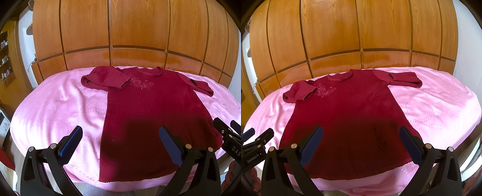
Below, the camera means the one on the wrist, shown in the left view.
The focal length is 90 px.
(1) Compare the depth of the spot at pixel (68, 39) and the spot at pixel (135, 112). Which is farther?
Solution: The spot at pixel (68, 39)
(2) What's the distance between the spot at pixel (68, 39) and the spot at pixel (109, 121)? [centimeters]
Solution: About 69.3 cm
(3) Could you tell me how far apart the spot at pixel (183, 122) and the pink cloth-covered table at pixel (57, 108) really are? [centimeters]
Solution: About 44.7 cm
